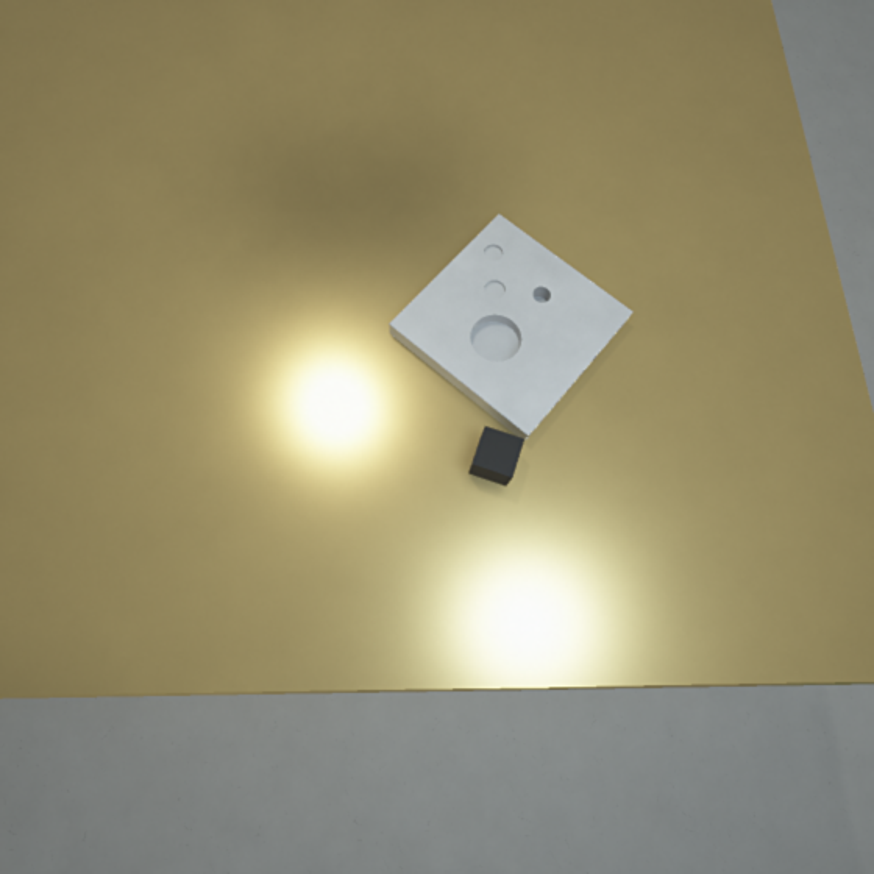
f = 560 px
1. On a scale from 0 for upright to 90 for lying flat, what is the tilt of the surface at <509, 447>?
90°
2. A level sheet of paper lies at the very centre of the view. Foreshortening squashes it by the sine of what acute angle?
73°
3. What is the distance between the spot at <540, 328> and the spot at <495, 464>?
5 inches
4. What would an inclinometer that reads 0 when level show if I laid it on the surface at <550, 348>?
0°
